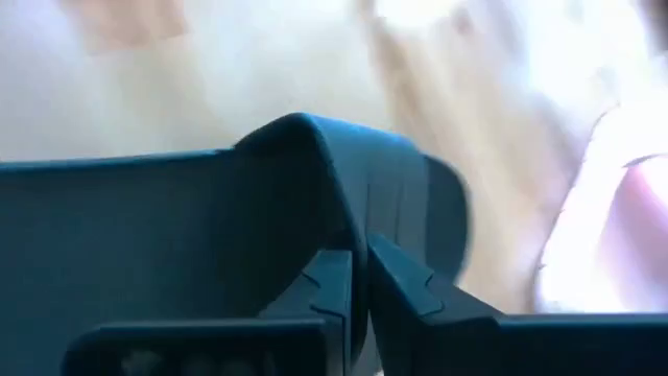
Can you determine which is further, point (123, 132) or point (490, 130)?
point (490, 130)

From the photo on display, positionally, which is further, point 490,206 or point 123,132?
point 490,206

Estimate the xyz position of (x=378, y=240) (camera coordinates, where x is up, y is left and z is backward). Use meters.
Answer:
(-0.014, -0.013, -0.095)

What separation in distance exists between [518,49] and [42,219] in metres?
0.292

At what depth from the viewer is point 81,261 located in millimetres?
116

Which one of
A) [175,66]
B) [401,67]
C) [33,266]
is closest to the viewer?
[33,266]

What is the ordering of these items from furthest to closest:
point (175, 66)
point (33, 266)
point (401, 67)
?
1. point (401, 67)
2. point (175, 66)
3. point (33, 266)

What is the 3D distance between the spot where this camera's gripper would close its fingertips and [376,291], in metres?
0.022

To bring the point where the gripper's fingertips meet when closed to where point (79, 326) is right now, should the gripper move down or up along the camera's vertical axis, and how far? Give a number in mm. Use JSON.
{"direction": "down", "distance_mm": 28}

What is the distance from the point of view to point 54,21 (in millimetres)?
136

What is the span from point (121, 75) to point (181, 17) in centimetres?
3.9

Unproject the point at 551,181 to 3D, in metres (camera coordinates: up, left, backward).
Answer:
(0.006, -0.156, -0.240)

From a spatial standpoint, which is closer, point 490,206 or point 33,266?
point 33,266

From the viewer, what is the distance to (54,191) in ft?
0.377

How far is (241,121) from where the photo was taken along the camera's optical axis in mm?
160

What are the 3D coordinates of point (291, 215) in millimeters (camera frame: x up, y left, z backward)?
(-11, 17, -140)

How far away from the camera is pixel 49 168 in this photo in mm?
115

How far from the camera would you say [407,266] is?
7.8 cm

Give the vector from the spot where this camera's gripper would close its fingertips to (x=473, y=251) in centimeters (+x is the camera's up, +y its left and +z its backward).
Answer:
(-1.9, -7.3, -9.4)

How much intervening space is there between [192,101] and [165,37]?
3.2cm

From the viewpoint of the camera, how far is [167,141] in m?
0.146

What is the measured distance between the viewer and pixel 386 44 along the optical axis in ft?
0.660

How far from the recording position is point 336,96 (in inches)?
7.18

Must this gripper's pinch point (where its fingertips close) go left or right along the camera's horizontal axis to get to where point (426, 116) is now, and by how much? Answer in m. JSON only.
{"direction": "right", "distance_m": 0.046}

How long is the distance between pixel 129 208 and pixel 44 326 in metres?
0.045

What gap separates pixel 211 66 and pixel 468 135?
0.156 m

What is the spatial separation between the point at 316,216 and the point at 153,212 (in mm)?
62
